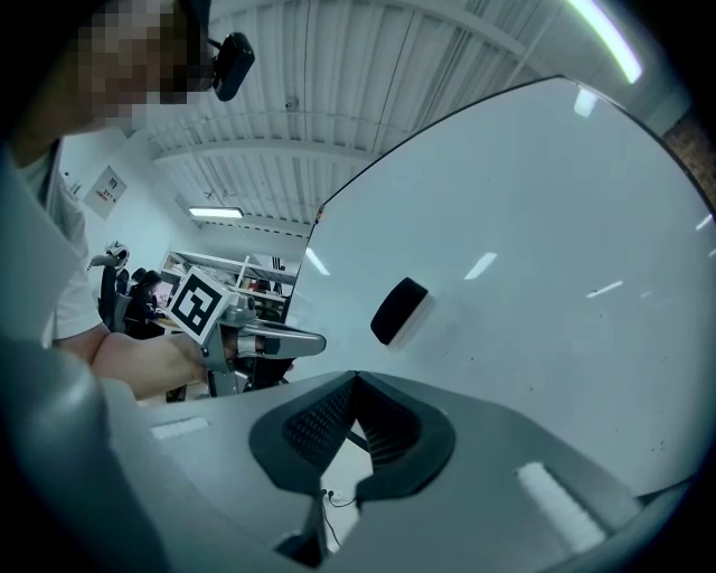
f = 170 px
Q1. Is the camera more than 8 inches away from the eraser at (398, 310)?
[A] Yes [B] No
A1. A

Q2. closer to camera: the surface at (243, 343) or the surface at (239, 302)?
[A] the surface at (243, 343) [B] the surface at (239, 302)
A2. A

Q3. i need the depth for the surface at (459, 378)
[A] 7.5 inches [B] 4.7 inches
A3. A

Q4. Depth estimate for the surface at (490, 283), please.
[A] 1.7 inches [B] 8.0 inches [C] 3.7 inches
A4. B

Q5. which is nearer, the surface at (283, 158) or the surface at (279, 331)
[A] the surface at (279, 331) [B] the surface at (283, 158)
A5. A

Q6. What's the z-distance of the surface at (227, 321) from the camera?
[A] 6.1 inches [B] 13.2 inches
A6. A

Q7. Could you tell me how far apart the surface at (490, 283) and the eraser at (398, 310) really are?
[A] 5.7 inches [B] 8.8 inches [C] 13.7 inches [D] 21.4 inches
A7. A

